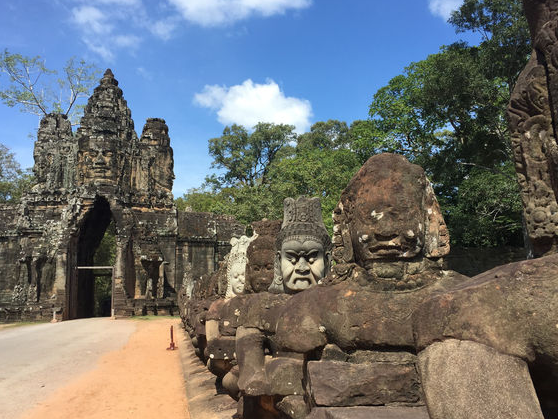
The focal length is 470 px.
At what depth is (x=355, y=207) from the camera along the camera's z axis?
2.88 metres

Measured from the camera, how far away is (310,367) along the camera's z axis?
258 cm

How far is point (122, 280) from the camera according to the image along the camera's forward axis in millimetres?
23978

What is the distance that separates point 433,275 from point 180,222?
26.9m

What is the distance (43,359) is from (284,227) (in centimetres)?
921

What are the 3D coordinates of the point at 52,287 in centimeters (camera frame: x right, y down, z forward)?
(-1174, 405, 2455)

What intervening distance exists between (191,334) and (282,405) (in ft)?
26.8

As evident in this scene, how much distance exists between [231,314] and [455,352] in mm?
3768

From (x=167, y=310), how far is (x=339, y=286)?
2339 cm

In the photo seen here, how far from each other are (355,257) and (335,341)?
0.53 metres

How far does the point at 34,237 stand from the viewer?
2574cm

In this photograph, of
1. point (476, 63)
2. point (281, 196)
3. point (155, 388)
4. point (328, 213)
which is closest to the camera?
point (155, 388)

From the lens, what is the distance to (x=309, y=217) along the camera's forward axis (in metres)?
4.88

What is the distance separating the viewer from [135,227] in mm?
25819

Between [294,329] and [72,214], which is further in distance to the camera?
[72,214]

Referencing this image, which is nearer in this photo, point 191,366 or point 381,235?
point 381,235

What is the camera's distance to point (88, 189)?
26.0m

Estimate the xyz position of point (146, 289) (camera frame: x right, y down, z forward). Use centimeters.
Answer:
(-695, 420, 2477)

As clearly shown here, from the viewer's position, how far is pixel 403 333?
8.18ft

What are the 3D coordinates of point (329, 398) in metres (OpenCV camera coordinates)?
(0.26, 0.98, 2.43)

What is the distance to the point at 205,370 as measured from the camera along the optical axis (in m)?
8.80

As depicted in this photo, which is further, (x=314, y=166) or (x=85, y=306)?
(x=85, y=306)

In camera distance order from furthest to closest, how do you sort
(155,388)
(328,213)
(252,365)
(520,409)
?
(328,213), (155,388), (252,365), (520,409)
